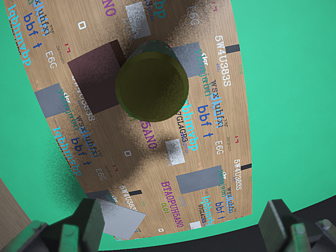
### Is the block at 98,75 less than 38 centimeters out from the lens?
Yes

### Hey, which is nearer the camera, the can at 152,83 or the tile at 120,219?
The can

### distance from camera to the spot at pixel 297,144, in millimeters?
~342 millimeters

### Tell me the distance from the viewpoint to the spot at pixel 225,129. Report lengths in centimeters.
~32.1 centimeters

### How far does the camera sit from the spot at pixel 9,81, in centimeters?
~26.9 centimeters

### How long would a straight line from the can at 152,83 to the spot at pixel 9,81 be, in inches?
~10.2 inches

